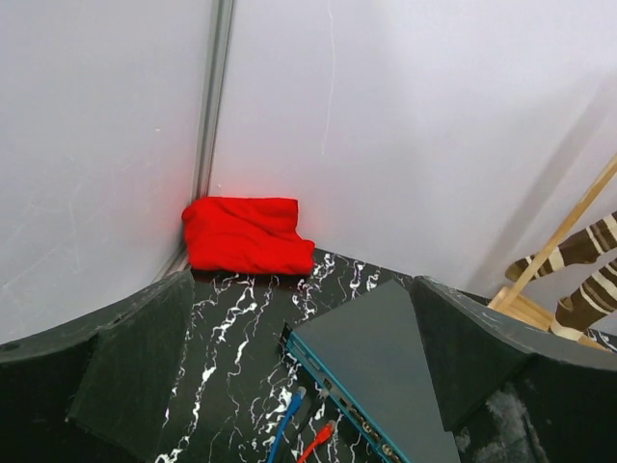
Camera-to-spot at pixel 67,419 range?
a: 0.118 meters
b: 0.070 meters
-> b
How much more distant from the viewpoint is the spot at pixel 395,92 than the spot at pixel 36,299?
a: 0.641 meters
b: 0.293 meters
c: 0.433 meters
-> b
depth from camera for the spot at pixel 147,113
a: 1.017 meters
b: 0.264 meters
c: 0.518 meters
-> c
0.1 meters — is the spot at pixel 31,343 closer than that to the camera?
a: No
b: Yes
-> b
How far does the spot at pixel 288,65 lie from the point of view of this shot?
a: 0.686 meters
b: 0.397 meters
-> a
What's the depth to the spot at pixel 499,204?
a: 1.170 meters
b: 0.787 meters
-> b
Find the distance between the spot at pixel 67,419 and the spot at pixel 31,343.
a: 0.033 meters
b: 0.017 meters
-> b
